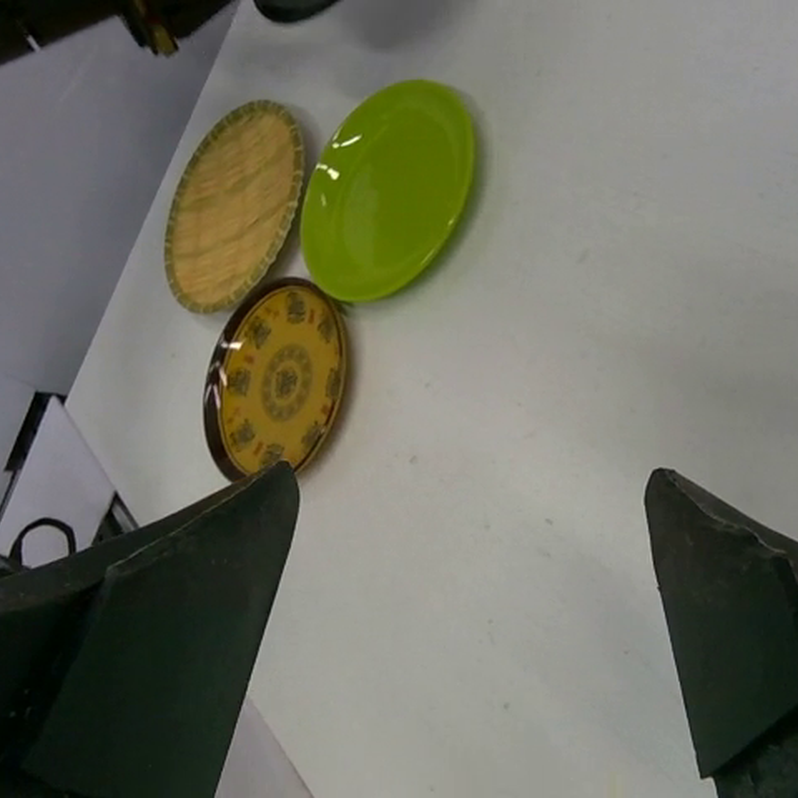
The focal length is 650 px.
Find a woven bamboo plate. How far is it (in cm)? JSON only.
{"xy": [233, 211], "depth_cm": 53.7}
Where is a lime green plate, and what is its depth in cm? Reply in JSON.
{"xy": [394, 170], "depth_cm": 43.3}
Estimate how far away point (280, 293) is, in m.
0.471
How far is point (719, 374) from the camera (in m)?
0.291
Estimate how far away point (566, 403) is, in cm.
33.3
